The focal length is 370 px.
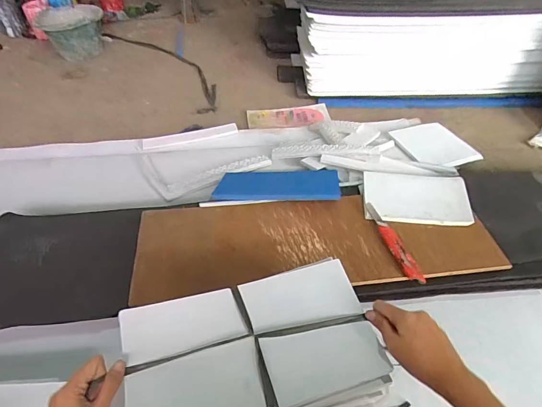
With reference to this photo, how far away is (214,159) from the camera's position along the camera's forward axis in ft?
3.322

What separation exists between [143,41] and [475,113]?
135.3cm

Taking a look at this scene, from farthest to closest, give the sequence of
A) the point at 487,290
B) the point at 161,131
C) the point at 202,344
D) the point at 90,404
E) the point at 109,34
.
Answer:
the point at 109,34, the point at 161,131, the point at 487,290, the point at 202,344, the point at 90,404

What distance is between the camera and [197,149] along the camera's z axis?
1058 mm

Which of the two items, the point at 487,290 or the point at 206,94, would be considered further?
the point at 206,94

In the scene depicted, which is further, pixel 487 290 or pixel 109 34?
pixel 109 34

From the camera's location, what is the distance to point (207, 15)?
68.21 inches

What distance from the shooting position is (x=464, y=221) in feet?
2.442

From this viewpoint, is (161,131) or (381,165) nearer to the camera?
(381,165)

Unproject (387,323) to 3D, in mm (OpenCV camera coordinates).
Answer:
(134, 137, 427)

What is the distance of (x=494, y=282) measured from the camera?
0.695 meters

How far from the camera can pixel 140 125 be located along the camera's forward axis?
119.4 cm

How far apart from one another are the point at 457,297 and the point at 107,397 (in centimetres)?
63.7

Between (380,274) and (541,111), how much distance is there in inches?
36.75

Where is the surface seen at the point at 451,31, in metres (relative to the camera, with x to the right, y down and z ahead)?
(0.584, -0.556, 1.205)

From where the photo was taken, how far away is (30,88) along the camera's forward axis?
1.312 metres

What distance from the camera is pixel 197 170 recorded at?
0.977 metres

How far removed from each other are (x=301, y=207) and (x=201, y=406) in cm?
49.0

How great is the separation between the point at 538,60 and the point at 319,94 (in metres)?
0.674

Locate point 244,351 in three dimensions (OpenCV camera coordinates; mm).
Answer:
(-29, 166, 420)

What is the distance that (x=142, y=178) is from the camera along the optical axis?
0.967 metres

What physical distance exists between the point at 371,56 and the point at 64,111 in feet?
3.440

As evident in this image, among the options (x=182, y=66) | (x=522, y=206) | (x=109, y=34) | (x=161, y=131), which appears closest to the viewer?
(x=522, y=206)
